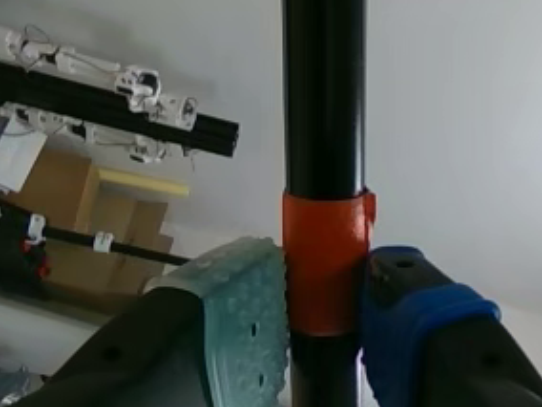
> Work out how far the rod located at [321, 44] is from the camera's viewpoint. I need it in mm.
98
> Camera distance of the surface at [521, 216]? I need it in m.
2.049
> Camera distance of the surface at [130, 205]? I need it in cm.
243.3
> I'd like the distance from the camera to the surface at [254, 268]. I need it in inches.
3.9
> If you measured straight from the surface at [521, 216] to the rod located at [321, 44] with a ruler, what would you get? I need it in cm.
207.5
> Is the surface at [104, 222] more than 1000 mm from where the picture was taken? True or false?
true
